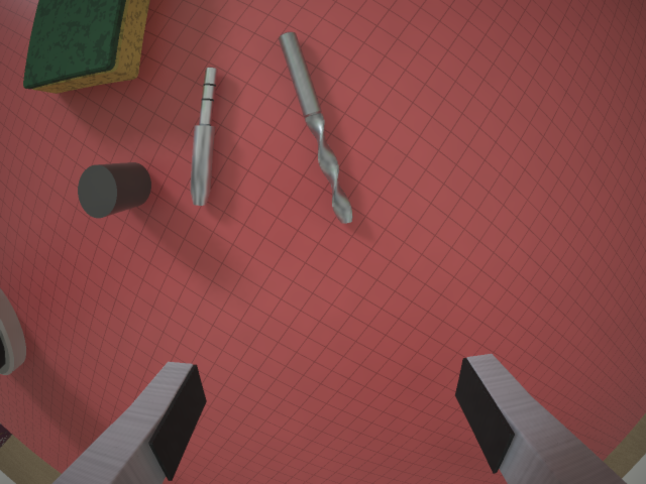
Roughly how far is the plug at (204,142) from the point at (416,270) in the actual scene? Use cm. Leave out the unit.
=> 12.6
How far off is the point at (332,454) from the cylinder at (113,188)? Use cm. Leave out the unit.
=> 22.0
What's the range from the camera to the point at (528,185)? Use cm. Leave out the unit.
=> 15.9
